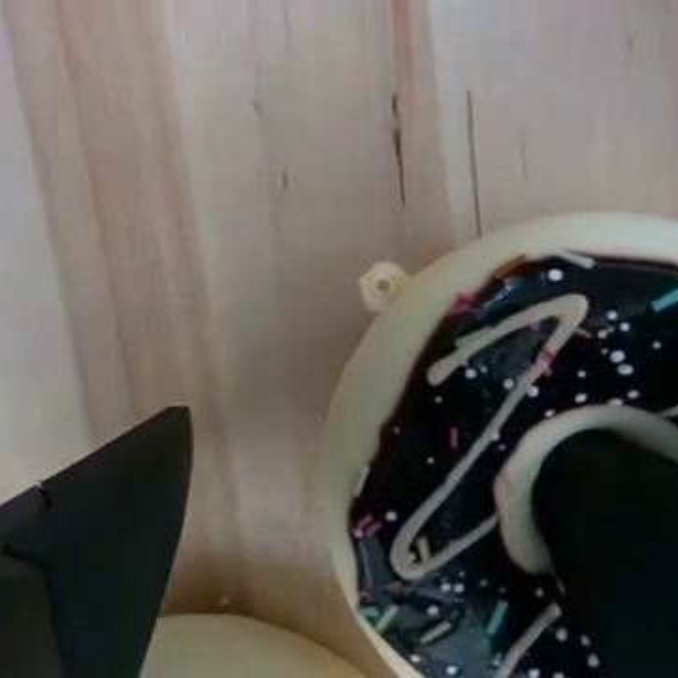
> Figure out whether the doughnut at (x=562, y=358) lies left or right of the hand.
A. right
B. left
A. right
